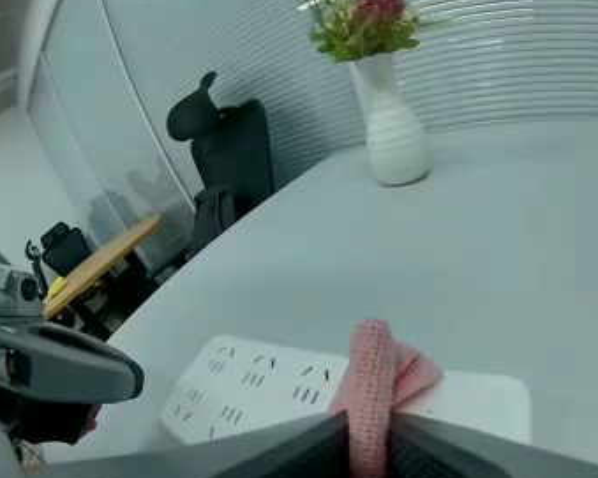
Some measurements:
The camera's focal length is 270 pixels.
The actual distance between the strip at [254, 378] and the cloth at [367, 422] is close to 10.1 cm.
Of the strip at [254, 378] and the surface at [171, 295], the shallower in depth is the strip at [254, 378].
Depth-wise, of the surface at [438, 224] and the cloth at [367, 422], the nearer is the cloth at [367, 422].
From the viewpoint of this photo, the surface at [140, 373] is 16.4 cm away.
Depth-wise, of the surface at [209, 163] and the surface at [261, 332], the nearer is the surface at [261, 332].
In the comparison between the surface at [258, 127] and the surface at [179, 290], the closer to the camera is the surface at [179, 290].
